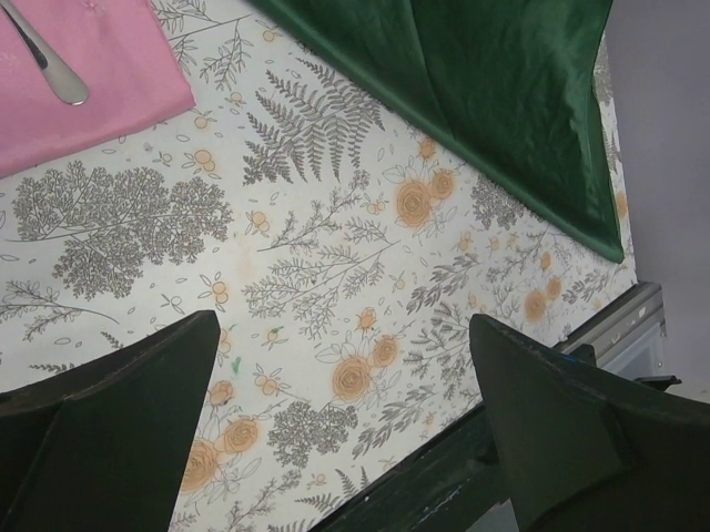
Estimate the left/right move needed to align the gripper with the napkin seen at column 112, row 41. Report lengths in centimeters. left 14.7cm
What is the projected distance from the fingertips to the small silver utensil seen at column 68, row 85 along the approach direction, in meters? roughly 0.174m
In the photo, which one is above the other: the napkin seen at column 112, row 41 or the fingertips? the napkin seen at column 112, row 41
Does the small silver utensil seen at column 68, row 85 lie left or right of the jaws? left
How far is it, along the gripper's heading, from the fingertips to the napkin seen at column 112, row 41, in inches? roughly 7.9in
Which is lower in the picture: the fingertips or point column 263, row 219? the fingertips
